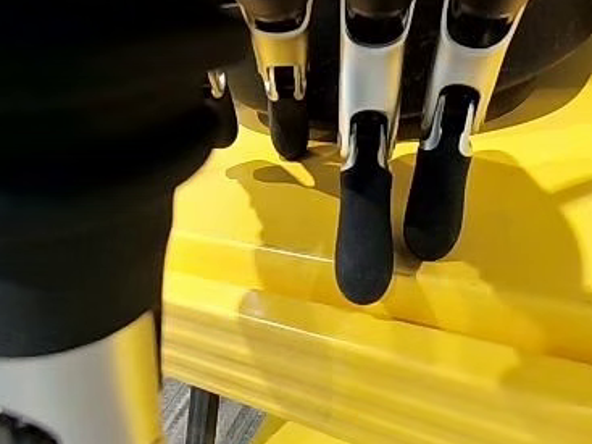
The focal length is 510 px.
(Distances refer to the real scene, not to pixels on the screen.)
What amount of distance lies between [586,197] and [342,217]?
5.2 centimetres

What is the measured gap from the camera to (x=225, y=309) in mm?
124

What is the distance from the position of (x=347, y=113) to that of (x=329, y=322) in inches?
1.92

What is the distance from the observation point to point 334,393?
0.364 ft

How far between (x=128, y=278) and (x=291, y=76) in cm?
9.9

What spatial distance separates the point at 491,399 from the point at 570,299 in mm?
22

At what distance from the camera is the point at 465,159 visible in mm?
107

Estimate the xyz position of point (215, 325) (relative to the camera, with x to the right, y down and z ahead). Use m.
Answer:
(-0.020, 0.025, 0.127)

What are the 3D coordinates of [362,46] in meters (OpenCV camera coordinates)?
(0.015, -0.039, 0.112)

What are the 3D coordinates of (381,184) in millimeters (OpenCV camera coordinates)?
(18, -8, 106)

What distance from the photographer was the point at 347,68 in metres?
0.117

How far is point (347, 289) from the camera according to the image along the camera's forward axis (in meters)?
0.095

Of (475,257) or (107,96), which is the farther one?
(475,257)

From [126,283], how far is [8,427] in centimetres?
2.2

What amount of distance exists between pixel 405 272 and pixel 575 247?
0.107ft

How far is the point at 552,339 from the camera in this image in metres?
0.086

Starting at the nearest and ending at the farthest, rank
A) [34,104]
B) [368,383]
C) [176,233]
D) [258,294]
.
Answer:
[34,104], [368,383], [258,294], [176,233]

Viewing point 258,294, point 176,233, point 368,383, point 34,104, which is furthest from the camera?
point 176,233

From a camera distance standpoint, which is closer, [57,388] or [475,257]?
[57,388]

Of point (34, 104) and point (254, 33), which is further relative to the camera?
point (254, 33)

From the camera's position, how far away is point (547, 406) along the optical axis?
7.7 cm

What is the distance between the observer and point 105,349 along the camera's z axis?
0.191 feet

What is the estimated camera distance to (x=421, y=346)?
0.093m
